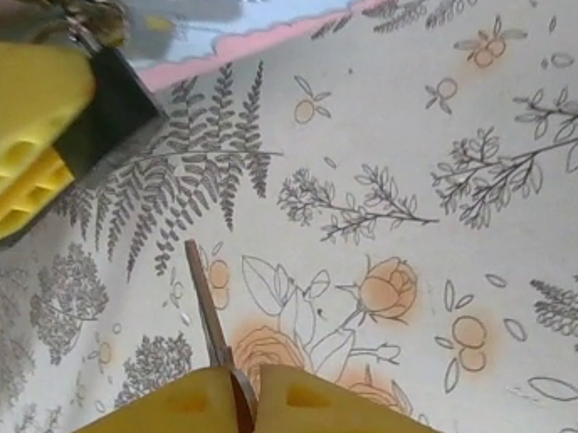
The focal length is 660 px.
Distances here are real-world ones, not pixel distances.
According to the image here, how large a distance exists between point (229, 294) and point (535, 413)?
10.9cm

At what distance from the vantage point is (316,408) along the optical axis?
8.1 cm

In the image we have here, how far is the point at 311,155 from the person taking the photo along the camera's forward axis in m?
0.213

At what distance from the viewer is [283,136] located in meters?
0.222

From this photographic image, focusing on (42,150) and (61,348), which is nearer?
(42,150)

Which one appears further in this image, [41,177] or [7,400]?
[7,400]

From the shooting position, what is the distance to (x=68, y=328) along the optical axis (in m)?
0.310

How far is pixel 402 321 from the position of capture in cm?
18.4

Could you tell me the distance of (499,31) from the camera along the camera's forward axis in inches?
6.74

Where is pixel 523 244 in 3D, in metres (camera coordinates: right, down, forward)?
(0.056, 0.006, 0.163)

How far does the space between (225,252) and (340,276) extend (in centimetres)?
5.3

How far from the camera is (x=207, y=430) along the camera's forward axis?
0.075m

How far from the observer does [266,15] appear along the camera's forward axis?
0.569 feet

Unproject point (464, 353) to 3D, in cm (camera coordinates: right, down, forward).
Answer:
(4.3, 3.4, 17.1)

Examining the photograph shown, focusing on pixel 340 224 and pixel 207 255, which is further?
pixel 207 255

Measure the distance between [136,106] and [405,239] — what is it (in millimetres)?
83

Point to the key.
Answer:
(209,301)

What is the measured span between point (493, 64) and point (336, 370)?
3.81 inches
